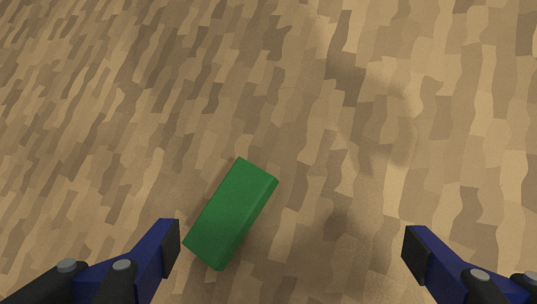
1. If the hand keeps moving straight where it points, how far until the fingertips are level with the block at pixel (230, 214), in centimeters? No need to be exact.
About 4 centimeters.
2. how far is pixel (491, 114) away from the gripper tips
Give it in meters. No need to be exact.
About 0.12 meters.
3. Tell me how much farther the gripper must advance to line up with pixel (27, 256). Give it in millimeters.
About 76 millimeters.
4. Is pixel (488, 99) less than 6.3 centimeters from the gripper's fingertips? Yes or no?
No.
